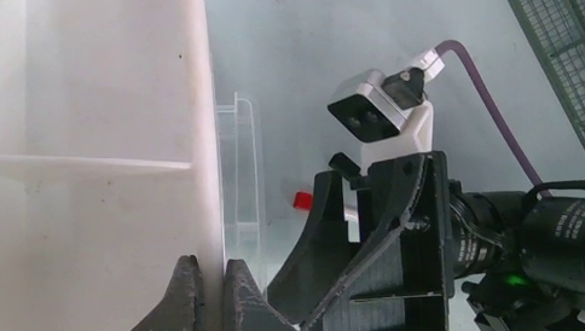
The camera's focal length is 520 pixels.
Between the spot at pixel 307,324 and the spot at pixel 259,132, the one lying at greater depth is the spot at pixel 259,132.
Relative to the camera, the spot at pixel 203,249 sits at a depth of 0.13 meters.
Of the pair the spot at pixel 513,205 and the spot at pixel 526,23, the one farther out is the spot at pixel 526,23.
Of the spot at pixel 486,10 and the spot at pixel 364,134, the more distant from the viewpoint is the spot at pixel 486,10.
The estimated distance from the spot at pixel 259,132 to the spot at pixel 364,134 is 0.10 meters.
